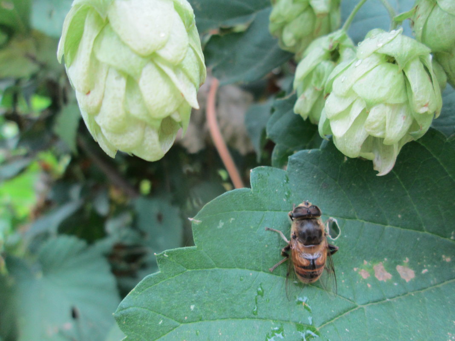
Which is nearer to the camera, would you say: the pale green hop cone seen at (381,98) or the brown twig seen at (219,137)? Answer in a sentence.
From the camera's viewpoint, the closer of the pale green hop cone seen at (381,98) and the brown twig seen at (219,137) is the pale green hop cone.
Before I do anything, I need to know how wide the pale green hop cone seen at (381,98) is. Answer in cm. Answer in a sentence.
A gripper closing on the pale green hop cone seen at (381,98) needs an opening of about 2.2 cm.
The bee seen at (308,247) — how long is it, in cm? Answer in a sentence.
The overall length of the bee seen at (308,247) works out to 1.5 cm.
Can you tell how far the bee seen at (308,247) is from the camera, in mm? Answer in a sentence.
The camera is separated from the bee seen at (308,247) by 109 mm.
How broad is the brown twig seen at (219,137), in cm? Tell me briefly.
The brown twig seen at (219,137) measures 0.3 cm across.
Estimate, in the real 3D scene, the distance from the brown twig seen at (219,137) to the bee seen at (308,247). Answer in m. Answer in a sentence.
As the crow flies, the brown twig seen at (219,137) to the bee seen at (308,247) is 0.062 m.
